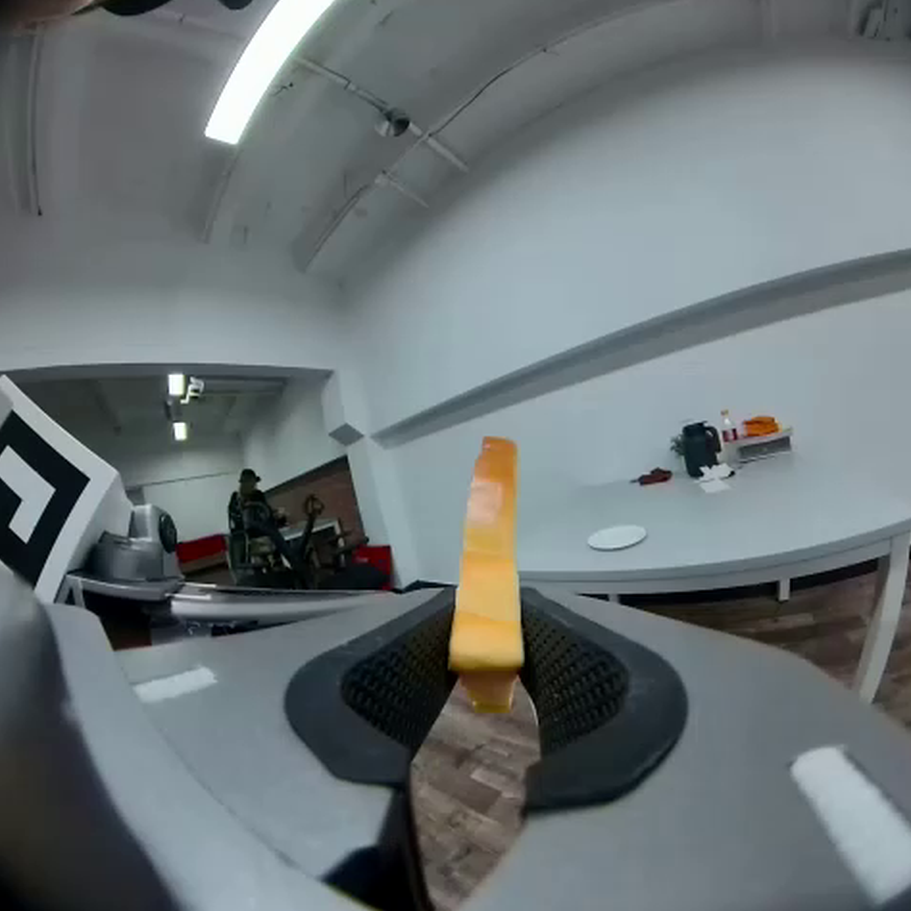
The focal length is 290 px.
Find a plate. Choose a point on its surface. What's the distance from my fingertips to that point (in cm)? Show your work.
Where the fingertips would meet: at (472, 576), depth ~ 10.7 cm
Plate: at (617, 541), depth ~ 67.9 cm
Forward = object depth - fingertip depth = 67.9 - 10.7 = 57.2 cm
Right of the fingertips ~ 32.9 cm
Down from the fingertips ~ 20.4 cm
Total distance = sqrt(forward**2 + right**2 + down**2) = sqrt(57.2**2 + 32.9**2 + 20.4**2) = 69.1 cm
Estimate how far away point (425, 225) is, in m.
1.823
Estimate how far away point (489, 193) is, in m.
1.515
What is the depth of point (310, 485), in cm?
349.6
